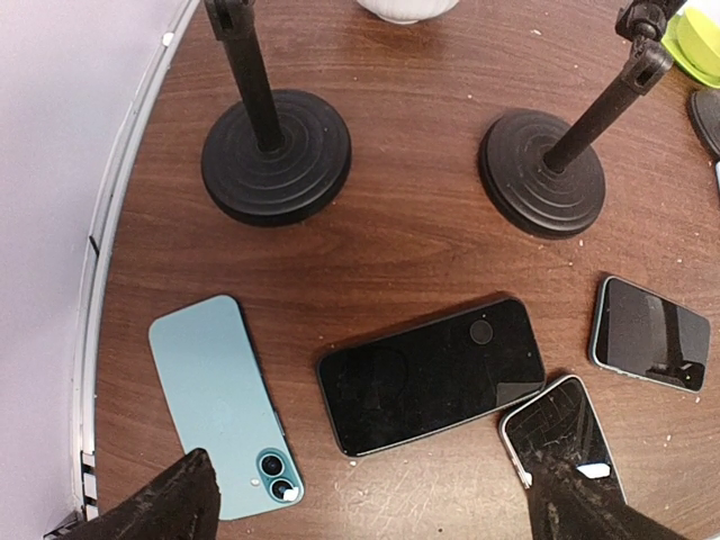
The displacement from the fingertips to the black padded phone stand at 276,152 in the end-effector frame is 2.7 inches left, 2.6 inches up and 7.8 inches forward.
